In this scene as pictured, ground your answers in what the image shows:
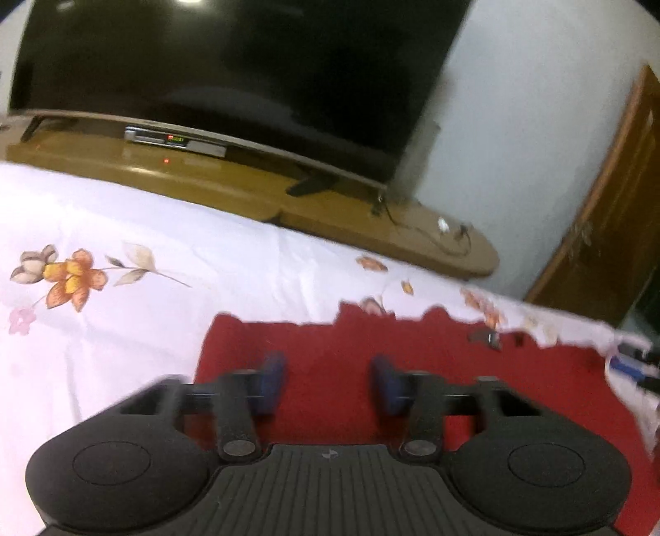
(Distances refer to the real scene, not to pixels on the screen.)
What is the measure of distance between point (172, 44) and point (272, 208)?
46.2cm

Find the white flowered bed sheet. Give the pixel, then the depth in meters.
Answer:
(123, 255), 0.171 meters

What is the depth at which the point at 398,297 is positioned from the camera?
258mm

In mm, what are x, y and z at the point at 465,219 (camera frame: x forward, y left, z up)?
(1062, -494, 244)

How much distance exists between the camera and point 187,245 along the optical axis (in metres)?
0.202

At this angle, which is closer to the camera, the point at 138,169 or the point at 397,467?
the point at 397,467

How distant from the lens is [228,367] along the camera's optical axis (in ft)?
0.408

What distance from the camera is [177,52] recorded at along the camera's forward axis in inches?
18.27

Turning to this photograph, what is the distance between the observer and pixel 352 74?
548 millimetres

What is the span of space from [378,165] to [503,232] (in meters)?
0.726

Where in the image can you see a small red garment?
(412,354)

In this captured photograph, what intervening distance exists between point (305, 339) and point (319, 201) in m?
0.528

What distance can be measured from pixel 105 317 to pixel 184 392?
9.3 cm

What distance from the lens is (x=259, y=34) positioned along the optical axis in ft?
1.552

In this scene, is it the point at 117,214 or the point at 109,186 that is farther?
the point at 109,186

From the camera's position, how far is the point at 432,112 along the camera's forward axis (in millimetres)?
832

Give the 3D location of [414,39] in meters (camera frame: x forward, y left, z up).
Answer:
(0.497, -0.177, 0.535)

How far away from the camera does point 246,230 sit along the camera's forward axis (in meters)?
0.254

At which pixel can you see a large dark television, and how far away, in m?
(231,70), 0.515 m

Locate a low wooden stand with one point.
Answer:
[371, 222]

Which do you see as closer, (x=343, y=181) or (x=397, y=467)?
(x=397, y=467)
